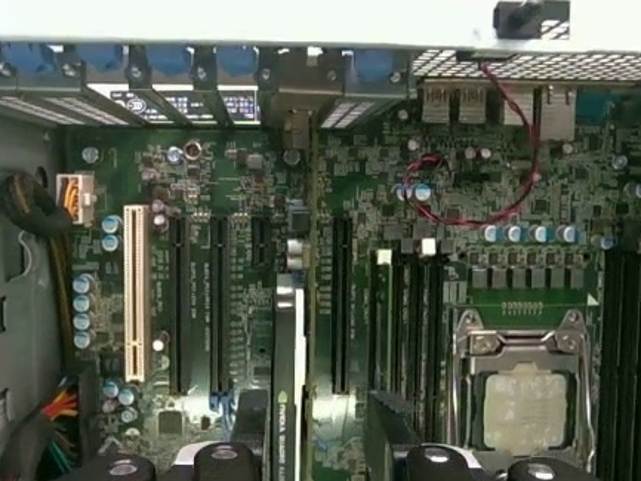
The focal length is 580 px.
Input: Out of pixel (409, 241) and pixel (298, 391), which one is the farther away?
Output: Pixel (409, 241)
Input: Tell me the distance from the viewpoint to pixel (416, 46).
Output: Roughly 0.145 m
Input: pixel (292, 315) vs pixel (459, 107), which is further away
Output: Pixel (459, 107)
Input: Quick one: depth of pixel (92, 409)?
Output: Roughly 0.281 m
Input: distance from pixel (298, 391) to pixel (416, 46)?
Output: Roughly 0.135 m
